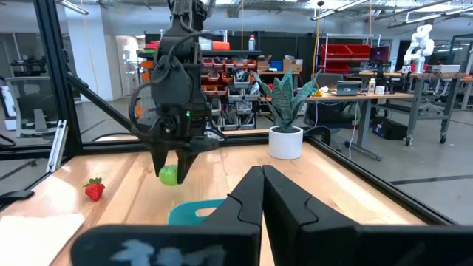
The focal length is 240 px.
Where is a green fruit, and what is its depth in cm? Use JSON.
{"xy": [168, 172], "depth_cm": 48.6}
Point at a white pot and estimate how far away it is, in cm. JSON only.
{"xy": [284, 141], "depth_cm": 64.9}
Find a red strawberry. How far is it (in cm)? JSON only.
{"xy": [94, 188], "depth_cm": 46.6}
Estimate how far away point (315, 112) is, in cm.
303.8
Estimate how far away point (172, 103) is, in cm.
38.8
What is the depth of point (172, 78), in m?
0.382
